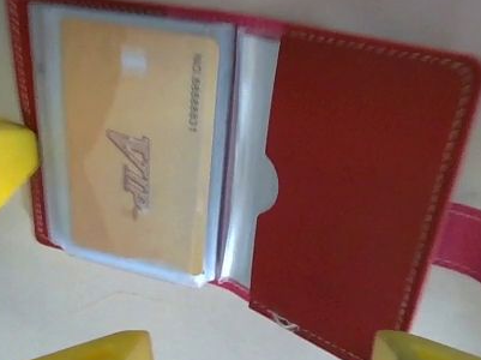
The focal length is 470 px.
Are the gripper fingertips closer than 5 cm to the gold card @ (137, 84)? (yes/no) No.
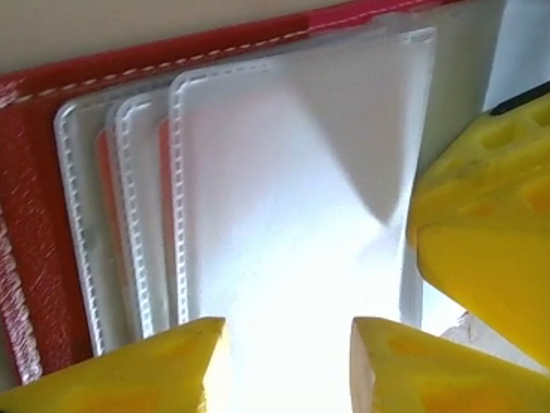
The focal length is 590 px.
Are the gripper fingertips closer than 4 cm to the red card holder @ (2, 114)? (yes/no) No.
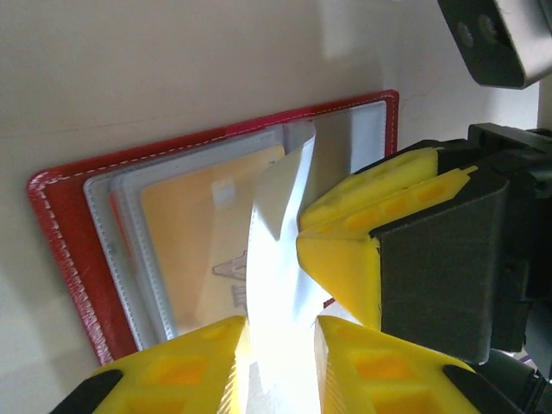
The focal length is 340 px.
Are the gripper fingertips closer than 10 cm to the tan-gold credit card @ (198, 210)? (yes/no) Yes.
